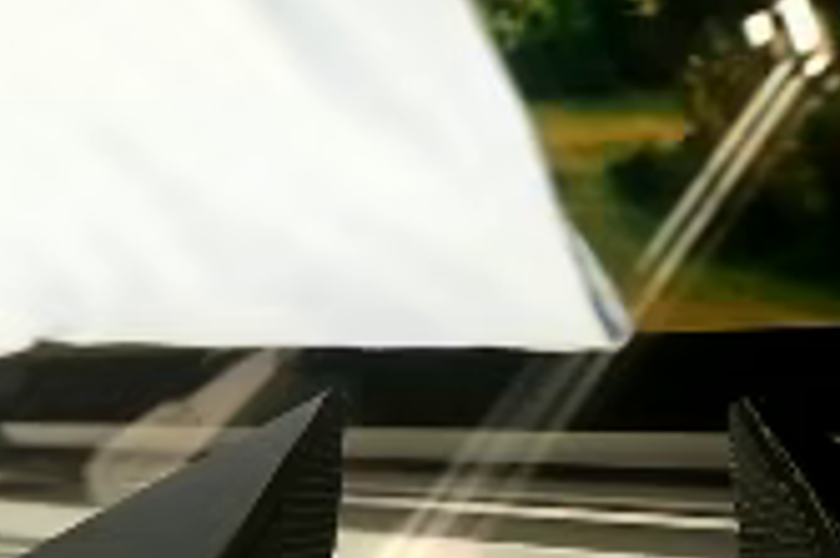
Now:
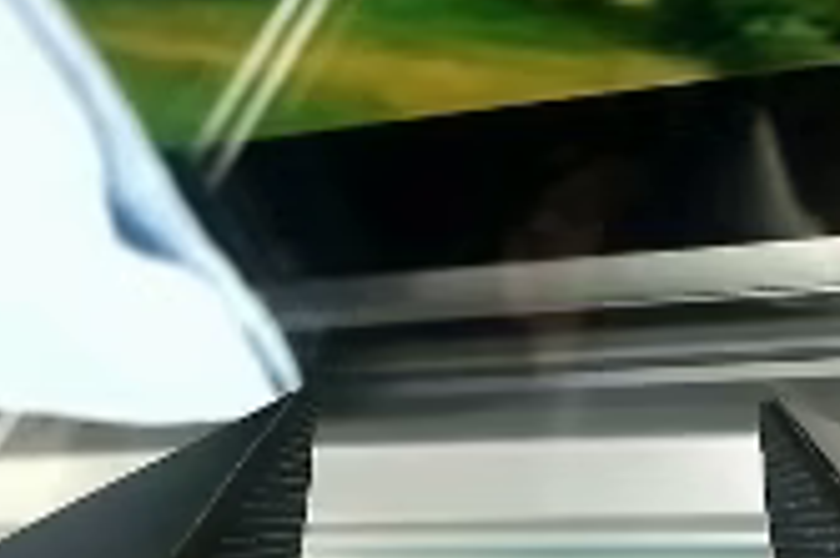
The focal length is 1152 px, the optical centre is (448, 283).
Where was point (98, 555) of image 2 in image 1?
on the gripper
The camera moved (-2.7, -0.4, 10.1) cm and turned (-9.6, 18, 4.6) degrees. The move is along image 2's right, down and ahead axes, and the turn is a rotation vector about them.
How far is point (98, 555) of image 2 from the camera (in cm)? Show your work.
Same point in image 1: it moves with the camera, so can't triangulate
Depth ≈ 11.9 cm
